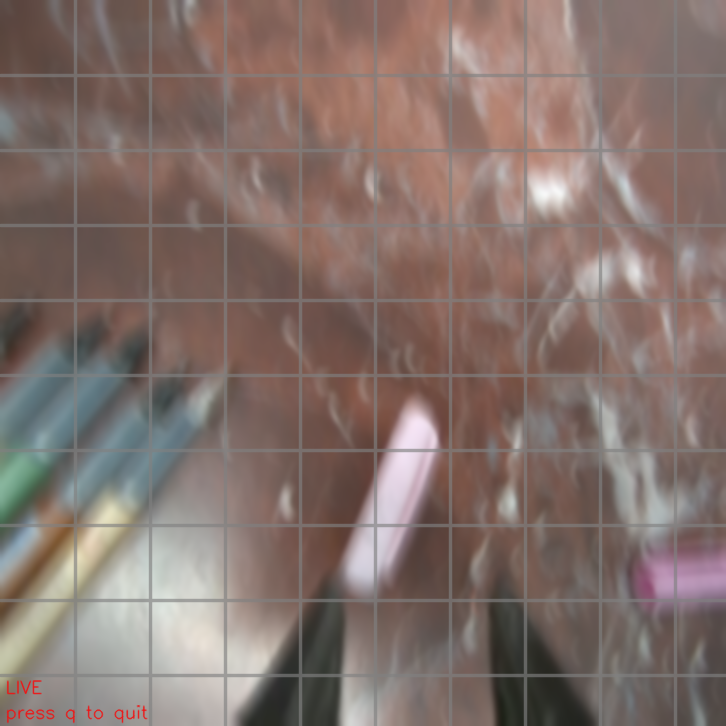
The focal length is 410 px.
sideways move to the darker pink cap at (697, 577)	right 12 cm
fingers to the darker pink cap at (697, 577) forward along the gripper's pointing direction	5 cm
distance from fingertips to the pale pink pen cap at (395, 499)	4 cm
